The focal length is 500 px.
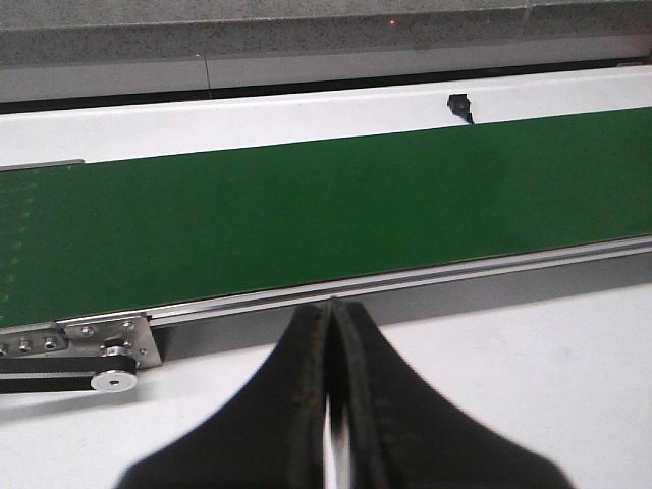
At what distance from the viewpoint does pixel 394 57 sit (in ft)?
1.968

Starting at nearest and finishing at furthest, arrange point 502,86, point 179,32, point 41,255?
point 41,255 → point 179,32 → point 502,86

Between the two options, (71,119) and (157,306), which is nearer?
(157,306)

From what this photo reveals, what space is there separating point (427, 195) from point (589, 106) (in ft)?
1.126

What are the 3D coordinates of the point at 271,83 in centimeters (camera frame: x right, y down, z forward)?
(-6.6, -16.7, 60.0)

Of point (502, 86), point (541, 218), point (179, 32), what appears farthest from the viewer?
point (502, 86)

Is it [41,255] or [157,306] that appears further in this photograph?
[41,255]

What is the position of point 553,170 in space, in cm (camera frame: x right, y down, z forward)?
(19.1, -4.3, 42.3)

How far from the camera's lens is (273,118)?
0.572 metres

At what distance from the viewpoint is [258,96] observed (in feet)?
1.984

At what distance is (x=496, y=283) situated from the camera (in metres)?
0.429

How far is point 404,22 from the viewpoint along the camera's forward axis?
56.0cm

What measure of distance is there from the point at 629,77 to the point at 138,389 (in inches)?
26.99

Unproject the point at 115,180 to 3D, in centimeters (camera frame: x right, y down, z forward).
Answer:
(-16.7, -3.2, 39.7)

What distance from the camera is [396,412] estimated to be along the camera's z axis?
73 mm

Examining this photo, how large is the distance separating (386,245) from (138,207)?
18.9 cm

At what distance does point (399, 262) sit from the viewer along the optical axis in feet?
1.153

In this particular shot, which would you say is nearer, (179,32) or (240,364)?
(240,364)

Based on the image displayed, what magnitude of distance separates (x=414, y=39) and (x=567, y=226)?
0.305 m

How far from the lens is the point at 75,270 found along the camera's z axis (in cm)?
33.8

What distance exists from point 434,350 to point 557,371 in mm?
91

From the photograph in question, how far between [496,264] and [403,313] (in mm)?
86

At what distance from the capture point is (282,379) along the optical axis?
0.084m
